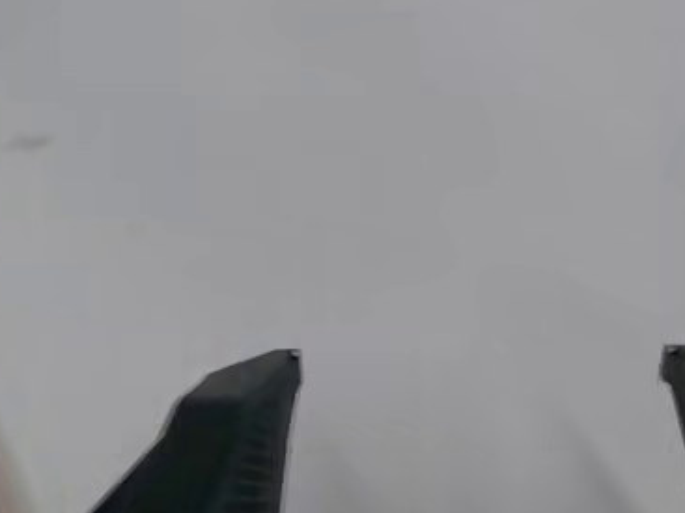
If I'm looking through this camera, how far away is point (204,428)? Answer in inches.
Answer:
~2.9 inches
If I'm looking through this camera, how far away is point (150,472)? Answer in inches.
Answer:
~2.7 inches
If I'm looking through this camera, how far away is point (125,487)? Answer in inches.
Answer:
~2.7 inches
